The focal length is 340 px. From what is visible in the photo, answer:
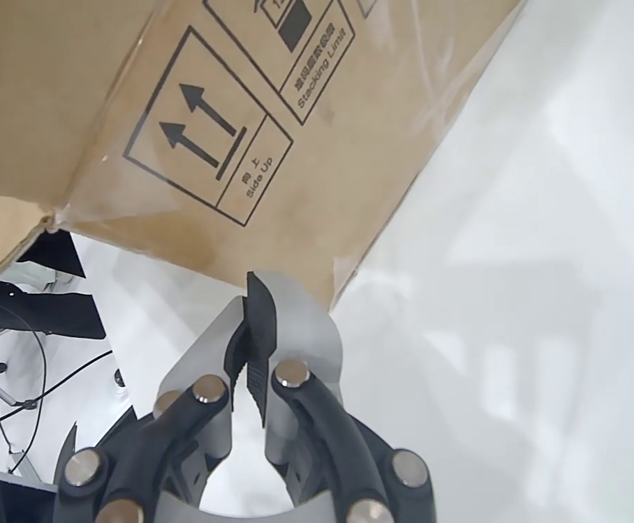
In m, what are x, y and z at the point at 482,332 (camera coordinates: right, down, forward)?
(0.078, 0.035, 0.173)

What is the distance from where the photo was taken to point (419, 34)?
14.8cm

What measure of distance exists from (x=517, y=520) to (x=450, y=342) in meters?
0.079

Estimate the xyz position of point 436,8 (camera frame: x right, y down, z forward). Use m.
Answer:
(0.049, -0.104, 0.147)

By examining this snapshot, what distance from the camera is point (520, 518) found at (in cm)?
14.7

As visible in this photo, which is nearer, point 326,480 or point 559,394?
point 326,480

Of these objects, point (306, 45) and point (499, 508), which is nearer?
point (306, 45)

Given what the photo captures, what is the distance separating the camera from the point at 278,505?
193mm

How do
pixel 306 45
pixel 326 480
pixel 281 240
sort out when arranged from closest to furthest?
pixel 326 480 → pixel 306 45 → pixel 281 240

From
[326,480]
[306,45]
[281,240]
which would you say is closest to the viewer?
[326,480]

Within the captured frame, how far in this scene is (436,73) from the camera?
0.171m

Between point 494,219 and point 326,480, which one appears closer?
point 326,480

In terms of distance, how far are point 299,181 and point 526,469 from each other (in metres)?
0.156

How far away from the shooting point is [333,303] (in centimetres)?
20.7

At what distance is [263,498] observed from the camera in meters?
0.198

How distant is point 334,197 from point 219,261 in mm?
63

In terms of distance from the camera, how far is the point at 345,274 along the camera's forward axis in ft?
0.662

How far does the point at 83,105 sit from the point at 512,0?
21.8cm

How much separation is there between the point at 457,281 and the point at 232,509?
195mm

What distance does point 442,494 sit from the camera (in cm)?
16.2

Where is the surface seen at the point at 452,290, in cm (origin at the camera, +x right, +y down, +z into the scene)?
(6.8, 1.6, 18.3)

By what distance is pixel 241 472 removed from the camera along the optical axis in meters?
0.207

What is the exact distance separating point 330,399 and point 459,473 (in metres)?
0.124
